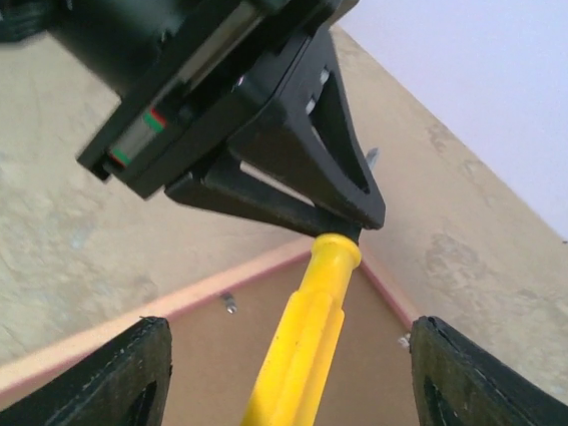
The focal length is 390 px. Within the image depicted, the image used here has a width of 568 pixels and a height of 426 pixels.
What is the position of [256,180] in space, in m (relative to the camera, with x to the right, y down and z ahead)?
(-0.010, -0.012, 0.143)

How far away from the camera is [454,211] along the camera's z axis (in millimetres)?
470

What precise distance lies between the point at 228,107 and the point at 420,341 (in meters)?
0.076

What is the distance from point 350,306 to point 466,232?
199 millimetres

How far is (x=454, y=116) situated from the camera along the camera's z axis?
1.888ft

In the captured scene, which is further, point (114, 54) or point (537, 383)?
point (537, 383)

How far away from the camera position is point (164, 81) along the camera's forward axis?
0.105 metres

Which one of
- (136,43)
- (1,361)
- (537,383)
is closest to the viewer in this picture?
(136,43)

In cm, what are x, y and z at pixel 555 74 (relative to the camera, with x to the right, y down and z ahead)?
(31.9, -16.2, 44.9)

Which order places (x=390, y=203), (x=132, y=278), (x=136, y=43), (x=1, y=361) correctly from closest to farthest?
1. (x=136, y=43)
2. (x=1, y=361)
3. (x=132, y=278)
4. (x=390, y=203)

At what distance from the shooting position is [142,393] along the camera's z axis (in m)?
0.084

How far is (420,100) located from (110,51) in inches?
23.25

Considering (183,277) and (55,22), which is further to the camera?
(183,277)

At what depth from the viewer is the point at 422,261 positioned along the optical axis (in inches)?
16.11

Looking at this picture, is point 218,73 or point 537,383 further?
point 537,383

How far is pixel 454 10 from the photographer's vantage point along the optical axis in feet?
1.737

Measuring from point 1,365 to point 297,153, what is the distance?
0.880 feet

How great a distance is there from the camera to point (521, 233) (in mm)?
477

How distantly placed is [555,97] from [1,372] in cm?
59.3

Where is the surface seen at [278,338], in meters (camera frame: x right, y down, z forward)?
(-0.002, 0.038, 0.121)

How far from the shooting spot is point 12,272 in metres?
0.301

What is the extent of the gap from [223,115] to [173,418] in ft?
0.749

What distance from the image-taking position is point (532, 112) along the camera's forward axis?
48.1cm
